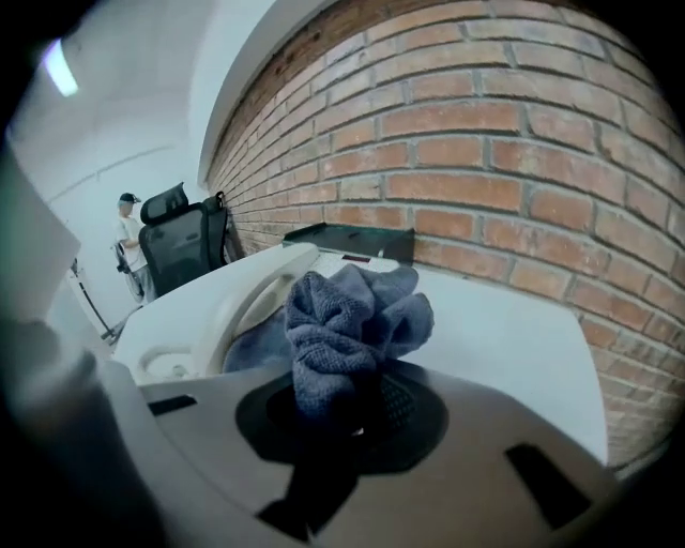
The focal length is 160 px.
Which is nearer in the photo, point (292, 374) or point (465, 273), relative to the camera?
point (292, 374)

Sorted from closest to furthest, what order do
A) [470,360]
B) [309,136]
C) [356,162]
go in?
1. [470,360]
2. [356,162]
3. [309,136]

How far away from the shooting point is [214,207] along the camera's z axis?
111.4cm

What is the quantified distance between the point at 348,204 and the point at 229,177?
1110 millimetres

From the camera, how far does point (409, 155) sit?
23.3 cm

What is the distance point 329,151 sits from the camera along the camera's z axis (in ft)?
1.095

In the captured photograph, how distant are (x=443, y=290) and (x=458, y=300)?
31mm

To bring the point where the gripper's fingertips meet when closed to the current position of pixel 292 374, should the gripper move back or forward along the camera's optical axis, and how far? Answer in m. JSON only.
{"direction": "back", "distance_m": 0.033}

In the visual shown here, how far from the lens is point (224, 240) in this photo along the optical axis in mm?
1136

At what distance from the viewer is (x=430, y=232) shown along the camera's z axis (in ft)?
0.888

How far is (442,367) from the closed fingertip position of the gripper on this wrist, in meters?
0.125

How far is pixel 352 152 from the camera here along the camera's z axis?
0.979 ft

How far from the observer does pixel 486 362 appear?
13.1cm

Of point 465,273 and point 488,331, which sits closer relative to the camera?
point 488,331

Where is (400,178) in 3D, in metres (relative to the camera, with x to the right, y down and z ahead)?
(0.100, -0.176, 0.263)

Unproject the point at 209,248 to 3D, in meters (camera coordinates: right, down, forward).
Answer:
(-0.749, -0.138, 0.723)

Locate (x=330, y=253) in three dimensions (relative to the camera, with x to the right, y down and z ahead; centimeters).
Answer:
(-2.2, -2.9, 21.9)

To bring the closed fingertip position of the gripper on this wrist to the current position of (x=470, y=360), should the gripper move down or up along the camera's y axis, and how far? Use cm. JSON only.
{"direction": "down", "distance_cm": 4.2}

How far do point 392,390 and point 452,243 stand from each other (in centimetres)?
26.8

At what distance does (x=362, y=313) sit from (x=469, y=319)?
7.56 inches

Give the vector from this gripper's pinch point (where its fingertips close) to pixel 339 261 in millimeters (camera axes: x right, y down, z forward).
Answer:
(-1, -68, 92)

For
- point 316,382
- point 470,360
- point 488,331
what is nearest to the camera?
point 316,382

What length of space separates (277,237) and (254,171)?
1.103ft

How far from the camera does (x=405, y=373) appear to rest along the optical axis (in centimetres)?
7.5

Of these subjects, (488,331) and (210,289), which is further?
(210,289)

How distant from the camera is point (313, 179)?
1.333 ft

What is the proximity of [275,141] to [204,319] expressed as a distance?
22.85 inches
